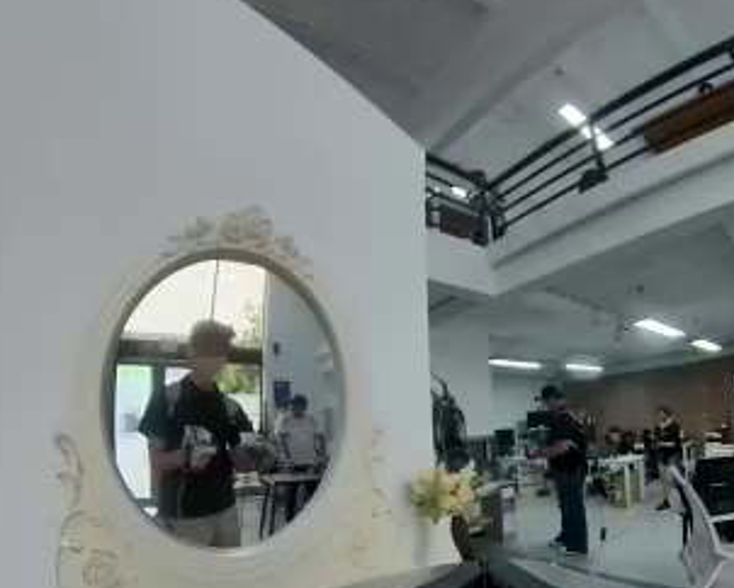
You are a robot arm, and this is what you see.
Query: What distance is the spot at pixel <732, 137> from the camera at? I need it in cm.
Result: 144.3 cm
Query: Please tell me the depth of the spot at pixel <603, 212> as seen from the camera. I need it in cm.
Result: 227.8 cm
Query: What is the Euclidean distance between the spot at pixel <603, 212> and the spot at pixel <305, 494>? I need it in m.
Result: 2.596 m
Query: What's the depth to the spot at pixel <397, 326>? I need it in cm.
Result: 92.1 cm
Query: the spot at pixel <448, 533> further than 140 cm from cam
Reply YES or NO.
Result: NO
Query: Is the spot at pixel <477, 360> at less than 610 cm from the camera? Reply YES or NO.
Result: YES
